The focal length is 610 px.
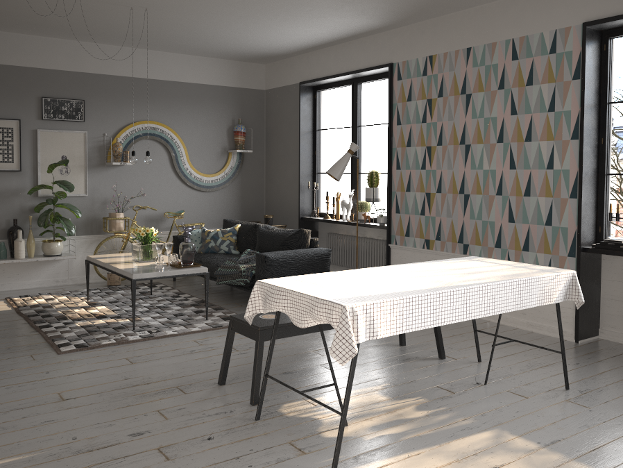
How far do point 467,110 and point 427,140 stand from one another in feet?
1.94

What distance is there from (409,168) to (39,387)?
13.9ft

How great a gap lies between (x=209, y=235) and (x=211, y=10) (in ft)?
8.93

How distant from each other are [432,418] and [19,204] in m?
5.71

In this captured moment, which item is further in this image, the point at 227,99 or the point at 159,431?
the point at 227,99

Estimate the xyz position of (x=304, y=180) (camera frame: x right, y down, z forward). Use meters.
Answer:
(-0.09, -0.73, 8.37)

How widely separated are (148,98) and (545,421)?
635 cm

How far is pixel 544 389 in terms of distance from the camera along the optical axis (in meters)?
4.04

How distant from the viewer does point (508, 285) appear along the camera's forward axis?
3.51 meters

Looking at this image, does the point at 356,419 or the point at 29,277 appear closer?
the point at 356,419

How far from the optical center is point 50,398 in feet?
12.5

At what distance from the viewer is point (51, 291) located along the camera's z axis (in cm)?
719

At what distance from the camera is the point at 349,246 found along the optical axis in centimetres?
792

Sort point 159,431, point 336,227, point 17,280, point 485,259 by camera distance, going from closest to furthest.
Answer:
point 159,431 < point 485,259 < point 17,280 < point 336,227

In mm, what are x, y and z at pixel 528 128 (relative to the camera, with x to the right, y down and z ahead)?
(1933, -941, 5413)

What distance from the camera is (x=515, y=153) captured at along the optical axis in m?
5.55

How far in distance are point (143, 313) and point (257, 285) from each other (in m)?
2.94

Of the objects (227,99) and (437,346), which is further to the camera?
(227,99)

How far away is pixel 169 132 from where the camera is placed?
26.9 feet

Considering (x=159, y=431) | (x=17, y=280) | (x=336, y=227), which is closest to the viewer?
(x=159, y=431)

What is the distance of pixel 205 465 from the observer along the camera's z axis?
2976 millimetres

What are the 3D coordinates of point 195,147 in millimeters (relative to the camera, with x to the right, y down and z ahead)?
(-1610, -1198, 8453)

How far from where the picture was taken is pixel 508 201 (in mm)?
5637
